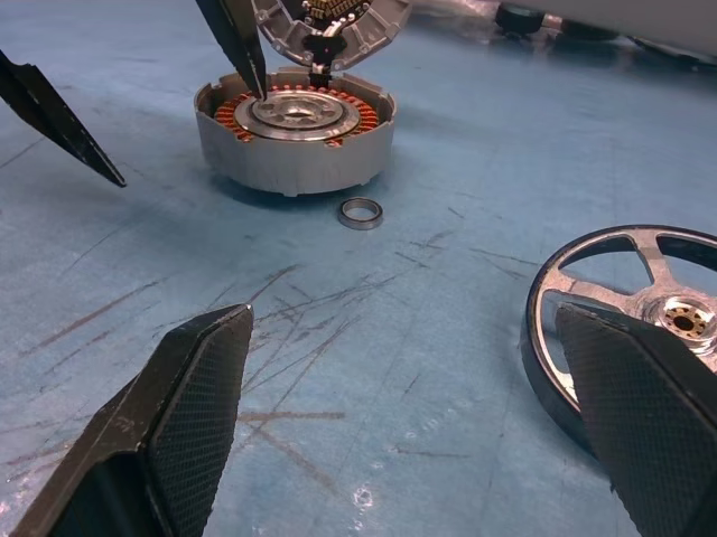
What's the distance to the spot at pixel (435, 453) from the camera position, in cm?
12.6 cm
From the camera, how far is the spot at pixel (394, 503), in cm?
11.5 cm
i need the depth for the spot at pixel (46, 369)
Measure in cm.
13.5 cm
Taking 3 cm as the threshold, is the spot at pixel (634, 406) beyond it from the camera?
yes
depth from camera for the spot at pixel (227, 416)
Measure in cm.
8.6 cm
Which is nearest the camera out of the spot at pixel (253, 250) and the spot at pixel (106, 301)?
the spot at pixel (106, 301)
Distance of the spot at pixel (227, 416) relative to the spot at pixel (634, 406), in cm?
7.3 cm
